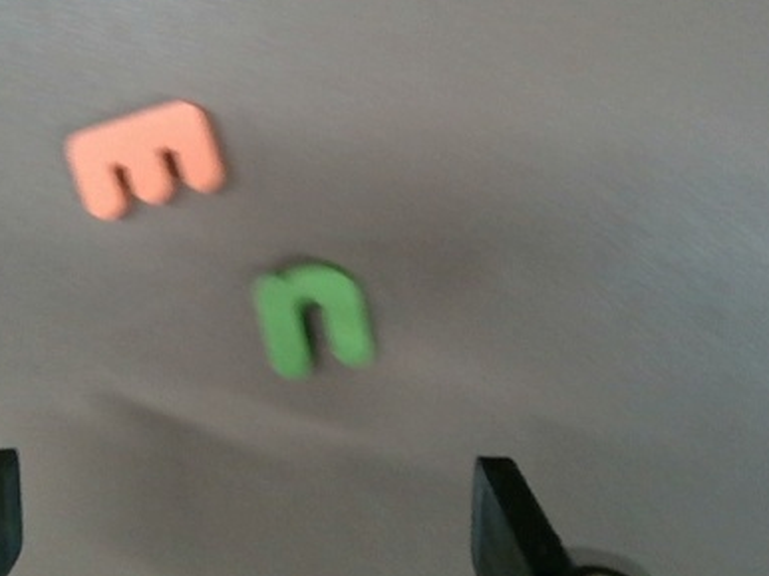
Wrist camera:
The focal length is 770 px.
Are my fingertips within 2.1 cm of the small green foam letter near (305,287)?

No.

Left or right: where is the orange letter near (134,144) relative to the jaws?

The answer is left.

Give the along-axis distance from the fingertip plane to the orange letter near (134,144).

1.6 cm from the fingertips.

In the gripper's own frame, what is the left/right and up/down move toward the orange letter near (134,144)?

Move the gripper 2.6 cm to the left and 7.4 cm up.

